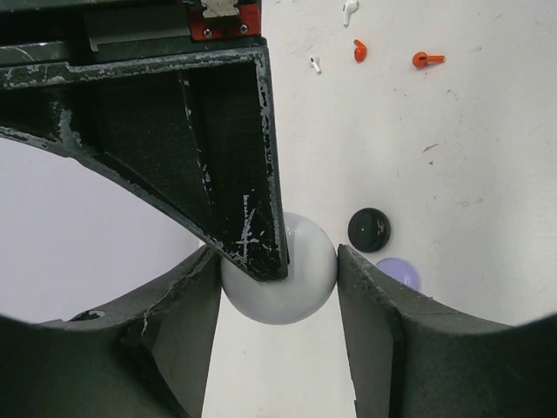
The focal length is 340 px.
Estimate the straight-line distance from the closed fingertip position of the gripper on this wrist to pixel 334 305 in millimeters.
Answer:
278

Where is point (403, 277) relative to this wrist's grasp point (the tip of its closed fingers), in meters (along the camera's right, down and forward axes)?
(0.119, 0.044, 0.175)

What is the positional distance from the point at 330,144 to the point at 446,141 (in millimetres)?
151

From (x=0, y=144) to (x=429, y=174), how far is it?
590mm

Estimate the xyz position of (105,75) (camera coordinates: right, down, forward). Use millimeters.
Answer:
(-46, -36, 90)

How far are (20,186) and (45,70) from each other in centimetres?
53.8

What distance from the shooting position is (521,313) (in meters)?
0.26

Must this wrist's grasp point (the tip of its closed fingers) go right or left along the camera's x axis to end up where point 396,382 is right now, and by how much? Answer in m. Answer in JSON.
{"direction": "right", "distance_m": 0.025}

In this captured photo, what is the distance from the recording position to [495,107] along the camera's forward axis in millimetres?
299

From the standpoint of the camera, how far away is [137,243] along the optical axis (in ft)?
2.03

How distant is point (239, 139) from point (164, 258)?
0.59m

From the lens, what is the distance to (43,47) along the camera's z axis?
0.286 feet

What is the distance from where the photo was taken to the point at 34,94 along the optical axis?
94mm

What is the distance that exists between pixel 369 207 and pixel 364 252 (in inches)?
1.90

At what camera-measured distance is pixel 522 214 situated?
0.27 metres

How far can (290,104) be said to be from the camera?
1.702 ft

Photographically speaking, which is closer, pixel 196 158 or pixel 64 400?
pixel 64 400

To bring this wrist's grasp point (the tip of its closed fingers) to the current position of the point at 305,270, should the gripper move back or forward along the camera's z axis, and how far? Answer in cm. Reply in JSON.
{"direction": "back", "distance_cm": 2.0}

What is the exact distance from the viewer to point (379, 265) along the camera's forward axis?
1.137 feet

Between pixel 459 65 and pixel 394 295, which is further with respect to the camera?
pixel 459 65

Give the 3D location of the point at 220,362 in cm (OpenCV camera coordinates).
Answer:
(-9.7, 24.9, 56.4)

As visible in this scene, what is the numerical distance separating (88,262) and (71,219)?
0.07 m

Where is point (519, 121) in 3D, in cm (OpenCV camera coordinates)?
(20.2, -7.6, 28.4)

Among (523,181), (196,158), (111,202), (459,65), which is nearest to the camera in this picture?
(196,158)

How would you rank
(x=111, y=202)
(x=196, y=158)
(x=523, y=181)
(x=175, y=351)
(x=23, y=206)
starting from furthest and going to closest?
(x=111, y=202), (x=23, y=206), (x=523, y=181), (x=196, y=158), (x=175, y=351)

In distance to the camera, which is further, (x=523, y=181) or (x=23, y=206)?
(x=23, y=206)

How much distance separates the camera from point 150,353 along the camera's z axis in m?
0.07
